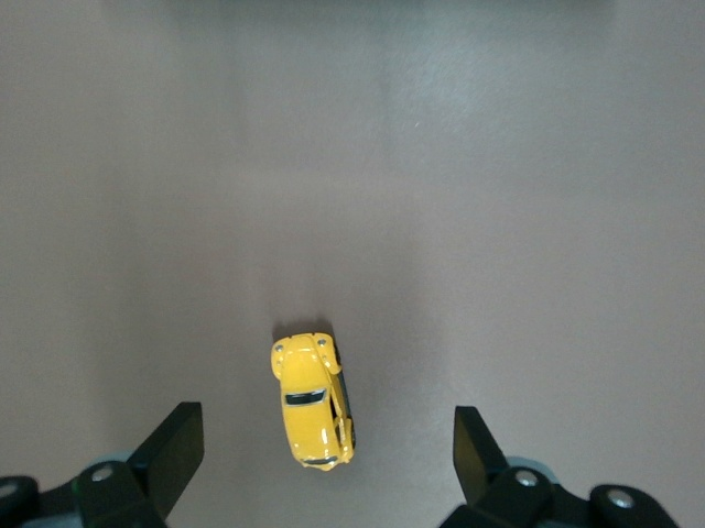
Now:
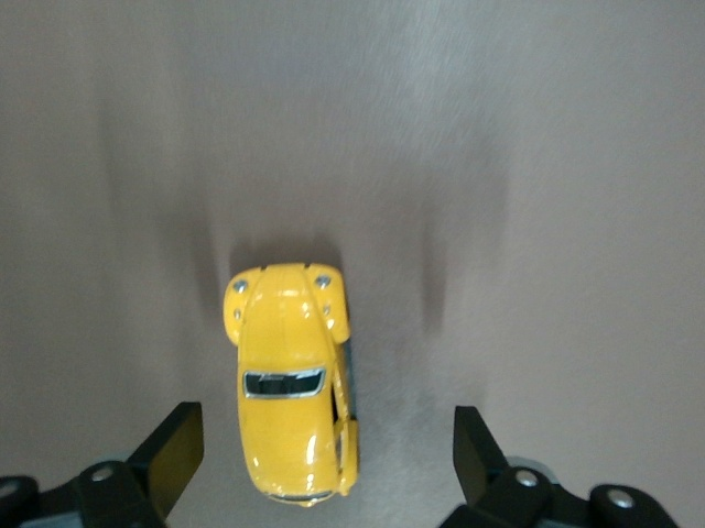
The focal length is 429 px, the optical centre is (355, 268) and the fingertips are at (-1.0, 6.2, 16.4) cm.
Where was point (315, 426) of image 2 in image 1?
[323, 420]
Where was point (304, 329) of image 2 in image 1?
[313, 368]
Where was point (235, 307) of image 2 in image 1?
[277, 359]
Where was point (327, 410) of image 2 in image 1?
[328, 411]
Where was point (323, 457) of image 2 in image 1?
[330, 438]
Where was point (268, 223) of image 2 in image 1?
[291, 313]
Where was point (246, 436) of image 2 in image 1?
[288, 428]
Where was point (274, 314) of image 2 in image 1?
[297, 361]
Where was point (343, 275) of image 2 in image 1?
[333, 337]
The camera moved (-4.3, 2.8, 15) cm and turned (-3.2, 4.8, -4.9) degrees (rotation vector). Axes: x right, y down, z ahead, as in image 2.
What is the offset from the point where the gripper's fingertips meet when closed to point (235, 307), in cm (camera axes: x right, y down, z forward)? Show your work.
In image 1: (277, 359)
Lens distortion: small
Without the rotation = (277, 359) rotated by (3.2, -4.8, 4.9) degrees = (234, 327)
Shift in y = 327 - 307 = 20 px
Pixels from centre = 327 - 268 = 59 px
Depth = (focal length · move down - pixels from centre · move ahead) / shift = (429 · 2.8 - 59 · 15) / 20 = (1201.2 - 885) / 20 = 316.2 / 20 = 15.8 cm
Right of the camera = (x - centre x) · depth / focal length = (235 - 355) · 15.8 / 429 = -4.4 cm
Down from the camera = (y - centre y) · depth / focal length = (307 - 268) · 15.8 / 429 = 1.4 cm
From the fingertips = (right, down, depth) - fingertips = (-4.4, 1.4, 15.8) - (-1.0, 6.2, 16.4) = (-3.4, -4.8, -0.6) cm
Between the fingers? no
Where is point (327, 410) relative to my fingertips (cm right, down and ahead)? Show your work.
In image 1: (328, 411)
Lens distortion: small
Without the rotation = (328, 411) rotated by (3.2, -4.8, 4.9) degrees = (281, 382)
Shift in x = 281 - 327 = -46 px
Pixels from centre = 281 - 355 = -74 px
Depth = (focal length · move right - pixels from centre · move ahead) / shift = (429 · (-4.3) - (-74) · 15) / (-46) = (-1844.7 - (-1110)) / (-46) = -734.7 / (-46) = 16.0 cm
Right of the camera = (x - centre x) · depth / focal length = (327 - 355) · 16.0 / 429 = -1.0 cm
Down from the camera = (y - centre y) · depth / focal length = (410 - 268) · 16.0 / 429 = 5.3 cm
From the fingertips = (right, down, depth) - fingertips = (-1.0, 5.3, 16.0) - (-1.0, 6.2, 16.4) = (0.0, -0.9, -0.4) cm
Between the fingers? yes
